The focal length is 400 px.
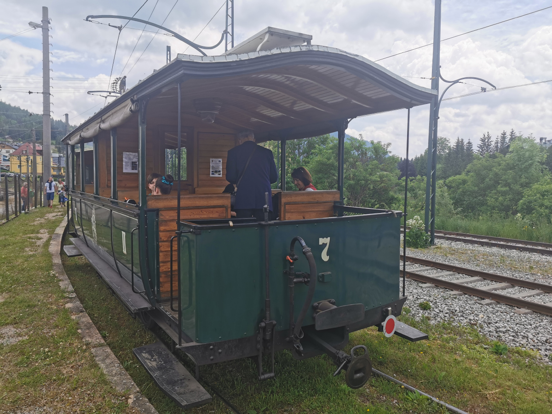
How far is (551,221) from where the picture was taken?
1490cm

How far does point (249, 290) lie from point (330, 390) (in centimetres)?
124

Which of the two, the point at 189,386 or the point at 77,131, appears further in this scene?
the point at 77,131

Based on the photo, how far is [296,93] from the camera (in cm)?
448

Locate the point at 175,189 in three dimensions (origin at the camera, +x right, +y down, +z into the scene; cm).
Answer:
(-166, -29, 664)

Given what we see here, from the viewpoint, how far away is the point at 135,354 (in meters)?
3.41

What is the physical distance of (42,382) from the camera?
3.58 meters

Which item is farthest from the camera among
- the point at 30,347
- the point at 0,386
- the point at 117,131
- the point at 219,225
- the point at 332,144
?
the point at 332,144

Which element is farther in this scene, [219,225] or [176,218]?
[176,218]

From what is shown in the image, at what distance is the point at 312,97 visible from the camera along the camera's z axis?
4578mm

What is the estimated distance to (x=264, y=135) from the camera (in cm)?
696

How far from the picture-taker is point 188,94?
432 centimetres

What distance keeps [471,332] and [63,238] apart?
422 inches

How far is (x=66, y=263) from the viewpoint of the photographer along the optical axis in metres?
8.88

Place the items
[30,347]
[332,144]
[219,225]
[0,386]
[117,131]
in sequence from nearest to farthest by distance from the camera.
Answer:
[219,225] → [0,386] → [30,347] → [117,131] → [332,144]

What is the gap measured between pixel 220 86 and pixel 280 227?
177 cm

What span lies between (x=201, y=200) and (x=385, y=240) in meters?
1.83

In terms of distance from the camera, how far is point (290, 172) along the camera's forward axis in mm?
13422

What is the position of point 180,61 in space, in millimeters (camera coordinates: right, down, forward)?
(-678, -1031, 2846)

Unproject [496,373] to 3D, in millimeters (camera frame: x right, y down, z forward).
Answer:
(2068, 1562, 3762)

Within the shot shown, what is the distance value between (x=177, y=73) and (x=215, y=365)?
276 centimetres

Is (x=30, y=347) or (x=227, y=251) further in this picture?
(x=30, y=347)

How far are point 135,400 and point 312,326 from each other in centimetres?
155
